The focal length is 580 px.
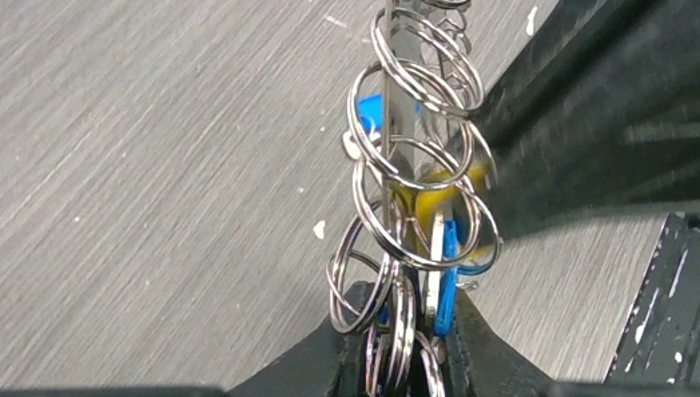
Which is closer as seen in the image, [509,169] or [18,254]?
[509,169]

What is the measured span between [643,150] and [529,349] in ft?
0.821

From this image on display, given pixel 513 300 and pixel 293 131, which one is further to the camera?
pixel 293 131

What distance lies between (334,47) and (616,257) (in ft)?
0.763

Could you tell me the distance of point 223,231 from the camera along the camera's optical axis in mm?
336

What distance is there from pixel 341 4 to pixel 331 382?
14.47 inches

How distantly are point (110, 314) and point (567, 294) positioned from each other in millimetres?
260

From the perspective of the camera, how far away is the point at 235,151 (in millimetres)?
357

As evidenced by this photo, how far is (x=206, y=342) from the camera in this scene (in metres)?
0.311

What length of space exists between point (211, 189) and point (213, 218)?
18 mm

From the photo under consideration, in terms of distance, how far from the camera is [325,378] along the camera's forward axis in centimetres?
8.2

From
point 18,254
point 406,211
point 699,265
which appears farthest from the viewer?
point 699,265

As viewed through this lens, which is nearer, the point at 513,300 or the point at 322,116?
the point at 513,300

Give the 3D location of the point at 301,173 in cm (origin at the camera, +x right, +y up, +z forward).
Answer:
(-2.8, 1.5, 35.6)

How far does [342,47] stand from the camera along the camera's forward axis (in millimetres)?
397

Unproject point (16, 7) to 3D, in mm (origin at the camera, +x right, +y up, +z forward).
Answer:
(-202, 116, 380)

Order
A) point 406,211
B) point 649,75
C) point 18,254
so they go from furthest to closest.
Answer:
point 18,254 → point 406,211 → point 649,75

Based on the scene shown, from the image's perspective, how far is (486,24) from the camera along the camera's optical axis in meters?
0.421

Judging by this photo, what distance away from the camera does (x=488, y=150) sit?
0.109m

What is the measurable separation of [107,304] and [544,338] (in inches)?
9.58

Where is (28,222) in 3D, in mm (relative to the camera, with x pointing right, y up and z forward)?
(-170, -13, 327)

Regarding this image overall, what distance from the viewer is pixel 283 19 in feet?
1.315

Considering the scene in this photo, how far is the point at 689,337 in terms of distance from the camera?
0.338 meters
